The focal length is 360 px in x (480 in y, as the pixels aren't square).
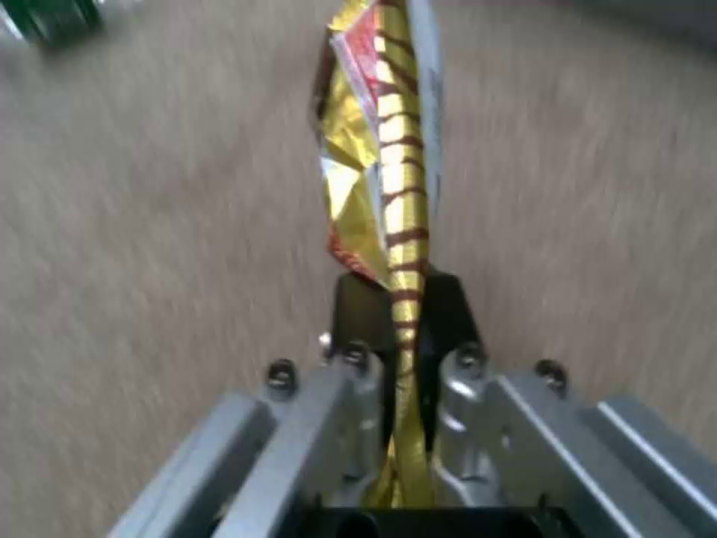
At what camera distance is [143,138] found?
0.232 m

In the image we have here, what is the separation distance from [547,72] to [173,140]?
0.803ft

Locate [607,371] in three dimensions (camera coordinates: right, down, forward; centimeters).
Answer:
(10.9, 3.4, 16.0)

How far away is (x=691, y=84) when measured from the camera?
228 millimetres

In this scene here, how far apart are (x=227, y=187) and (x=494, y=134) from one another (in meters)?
0.160

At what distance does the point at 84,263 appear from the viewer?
0.194 meters

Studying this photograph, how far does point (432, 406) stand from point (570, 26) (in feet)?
0.845

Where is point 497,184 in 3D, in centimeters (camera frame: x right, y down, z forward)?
(7.7, -3.5, 20.5)

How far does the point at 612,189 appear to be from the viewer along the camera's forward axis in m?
0.200

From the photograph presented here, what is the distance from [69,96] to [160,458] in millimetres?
219

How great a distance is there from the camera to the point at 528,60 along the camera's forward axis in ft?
0.811

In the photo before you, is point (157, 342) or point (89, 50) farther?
point (89, 50)

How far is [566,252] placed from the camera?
185 millimetres

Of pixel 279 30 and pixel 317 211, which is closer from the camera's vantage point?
pixel 317 211

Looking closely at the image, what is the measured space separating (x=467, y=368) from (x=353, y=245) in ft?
0.155

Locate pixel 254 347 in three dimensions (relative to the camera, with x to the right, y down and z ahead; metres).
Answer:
(-0.050, 0.028, 0.171)

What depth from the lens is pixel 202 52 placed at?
0.881ft

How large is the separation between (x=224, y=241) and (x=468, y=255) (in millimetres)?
129

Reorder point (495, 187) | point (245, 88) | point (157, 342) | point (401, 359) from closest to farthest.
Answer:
1. point (401, 359)
2. point (157, 342)
3. point (495, 187)
4. point (245, 88)

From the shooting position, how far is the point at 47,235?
0.664 feet

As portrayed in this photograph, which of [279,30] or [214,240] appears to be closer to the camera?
[214,240]

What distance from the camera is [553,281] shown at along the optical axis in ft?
0.589

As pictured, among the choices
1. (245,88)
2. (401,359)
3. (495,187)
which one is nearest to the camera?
(401,359)
